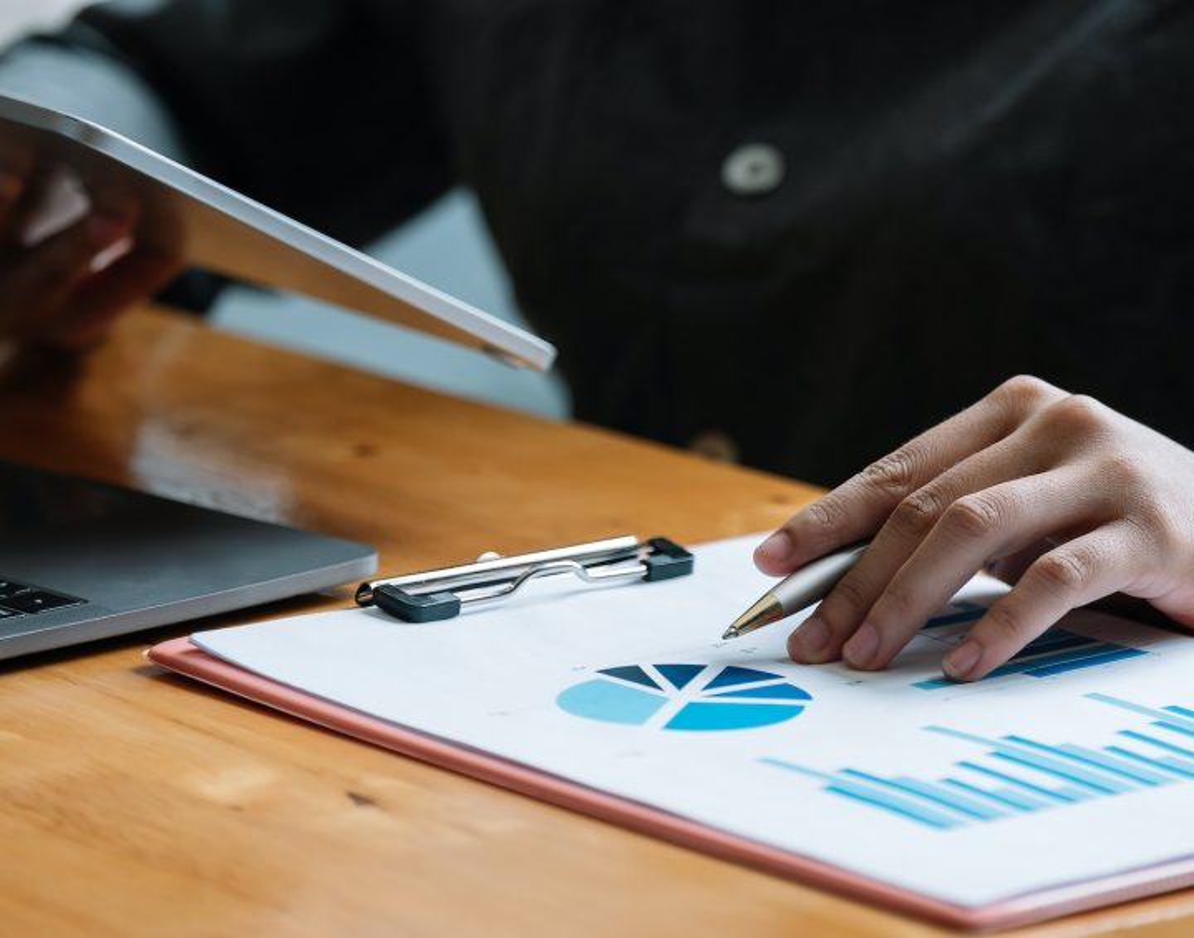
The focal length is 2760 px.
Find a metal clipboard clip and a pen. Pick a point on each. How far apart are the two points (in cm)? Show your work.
Metal clipboard clip: pixel (519, 572), depth: about 75.6 cm
Pen: pixel (796, 590), depth: about 71.9 cm
Offset across the image: about 7.3 cm
Depth offset = 75.6 - 71.9 = 3.7 cm
Distance = sqrt(offset across the image^2 + depth offset^2) = sqrt(7.3^2 + 3.7^2) = 8.2 cm
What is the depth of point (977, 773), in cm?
63.2
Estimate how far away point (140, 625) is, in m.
0.721
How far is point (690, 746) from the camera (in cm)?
64.6
